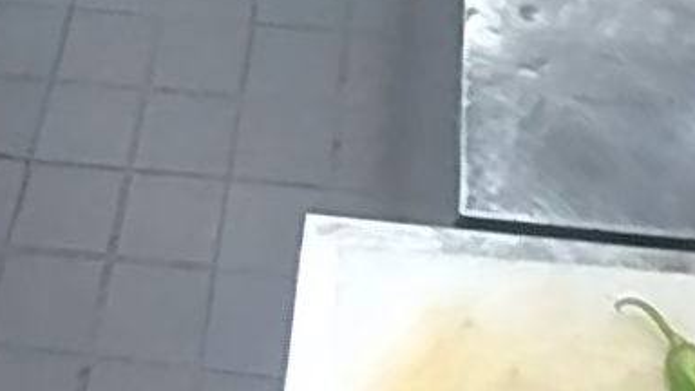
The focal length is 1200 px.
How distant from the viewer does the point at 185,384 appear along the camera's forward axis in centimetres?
163.6

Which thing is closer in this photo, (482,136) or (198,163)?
(482,136)

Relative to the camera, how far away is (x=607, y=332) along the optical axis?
29.00 inches

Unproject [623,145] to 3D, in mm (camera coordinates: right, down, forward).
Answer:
(187, -34, 838)

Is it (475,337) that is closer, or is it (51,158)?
(475,337)

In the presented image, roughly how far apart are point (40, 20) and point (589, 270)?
4.635 feet

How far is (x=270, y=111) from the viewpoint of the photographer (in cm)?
191.9

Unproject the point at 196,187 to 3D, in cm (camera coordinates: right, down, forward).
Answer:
(-23.1, -1.2, 182.2)

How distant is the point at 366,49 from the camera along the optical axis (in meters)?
2.042

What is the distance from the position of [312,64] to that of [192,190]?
328 mm

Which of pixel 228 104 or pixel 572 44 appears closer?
pixel 572 44

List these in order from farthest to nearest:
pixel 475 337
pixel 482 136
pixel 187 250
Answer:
1. pixel 187 250
2. pixel 482 136
3. pixel 475 337

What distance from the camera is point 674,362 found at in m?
0.714

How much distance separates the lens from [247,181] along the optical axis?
1841 mm

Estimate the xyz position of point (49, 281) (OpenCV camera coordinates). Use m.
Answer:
(-0.427, 0.124, 1.697)

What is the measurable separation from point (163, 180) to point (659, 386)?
1.213 m

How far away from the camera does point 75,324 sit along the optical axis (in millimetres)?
1665

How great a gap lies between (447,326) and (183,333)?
1.001m

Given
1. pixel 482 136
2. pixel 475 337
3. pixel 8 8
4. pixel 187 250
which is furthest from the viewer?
pixel 8 8

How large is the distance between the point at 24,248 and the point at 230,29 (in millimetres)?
534

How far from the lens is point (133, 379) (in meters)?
1.624

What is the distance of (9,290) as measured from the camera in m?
1.684

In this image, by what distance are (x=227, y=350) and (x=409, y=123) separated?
48.7 cm
